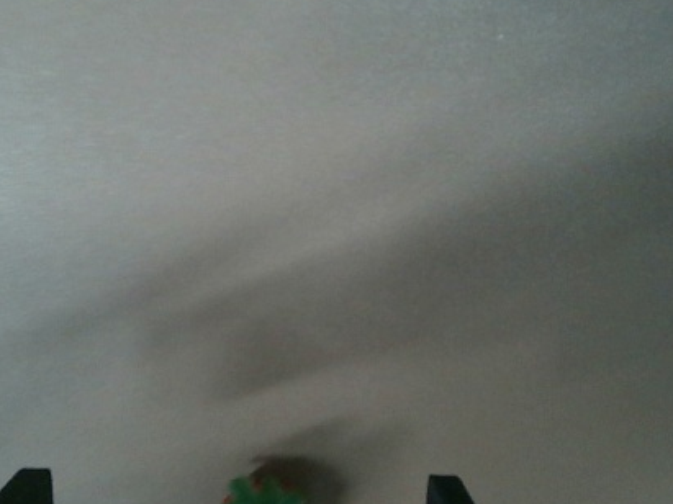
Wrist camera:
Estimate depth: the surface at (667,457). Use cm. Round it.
around 21 centimetres
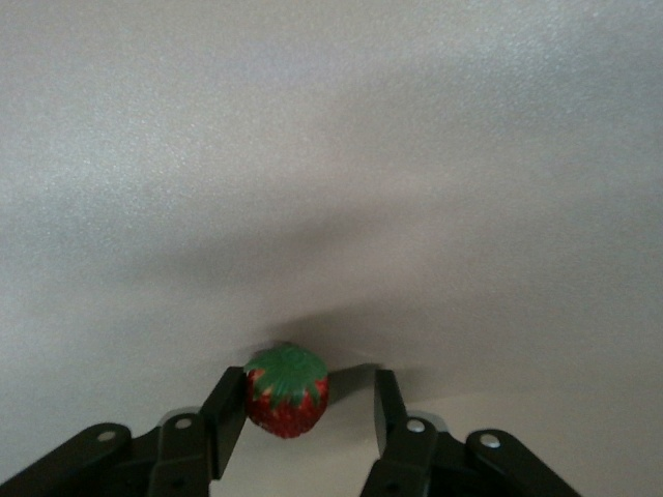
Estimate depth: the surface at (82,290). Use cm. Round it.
around 16 centimetres
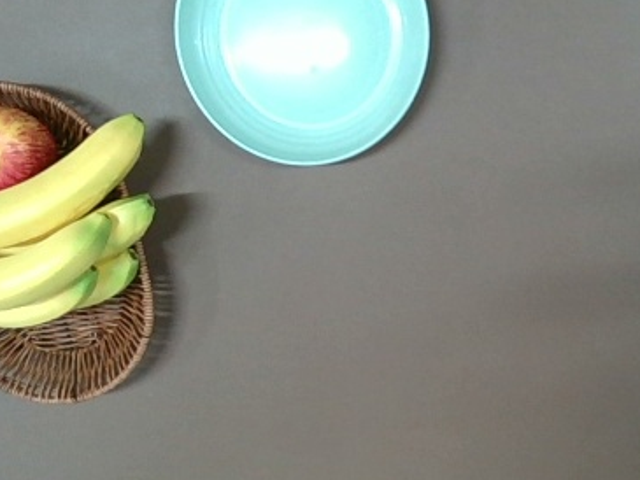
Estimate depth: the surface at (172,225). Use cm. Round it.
around 62 centimetres
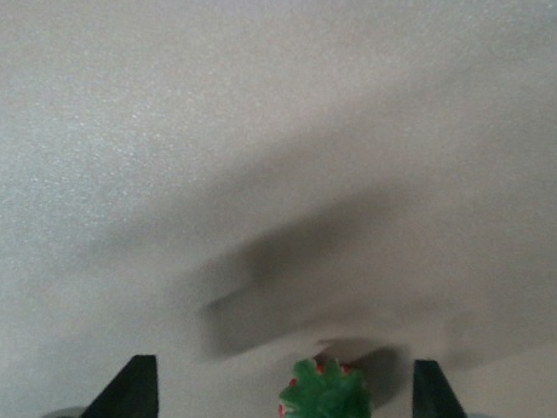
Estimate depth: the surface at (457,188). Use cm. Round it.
around 14 centimetres
